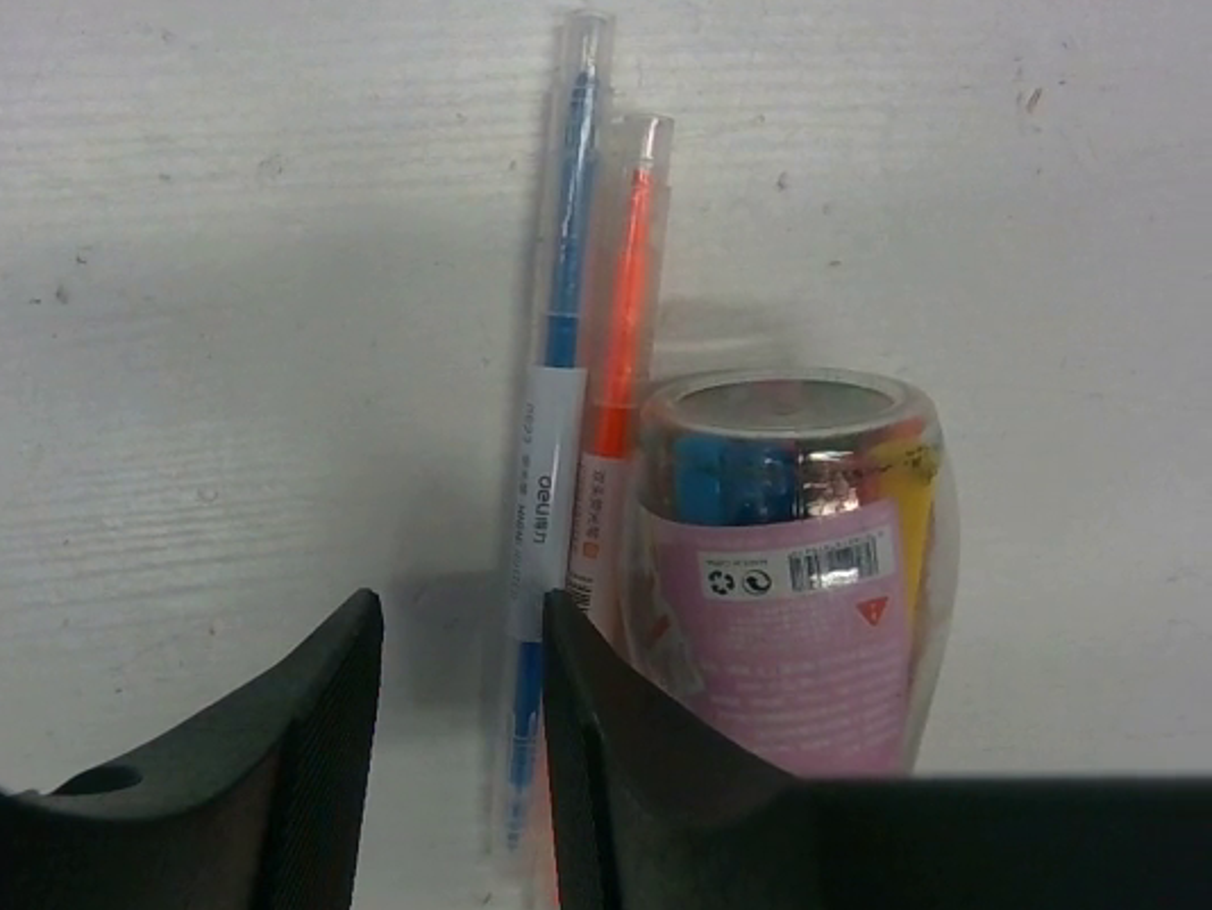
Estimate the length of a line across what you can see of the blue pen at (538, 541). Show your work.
True size ~ 15.2 cm
Opposite edges: (508, 852), (591, 11)
Size in pixels = sqrt((591 - 508)**2 + (852 - 11)**2) = 845 px
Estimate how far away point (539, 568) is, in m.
0.155
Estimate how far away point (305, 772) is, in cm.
8.6
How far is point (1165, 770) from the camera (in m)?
0.184
